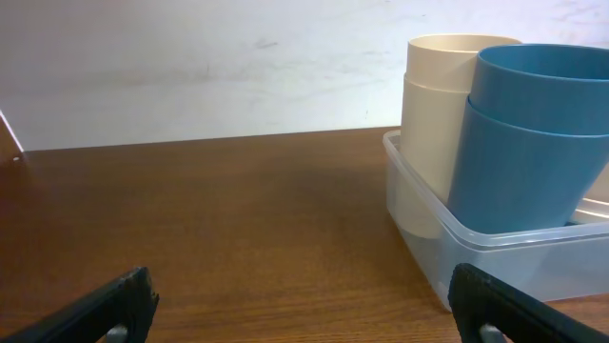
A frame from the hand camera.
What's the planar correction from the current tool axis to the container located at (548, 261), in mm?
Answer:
right by 189 mm / down by 94 mm
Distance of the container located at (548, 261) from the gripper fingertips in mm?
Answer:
239 mm
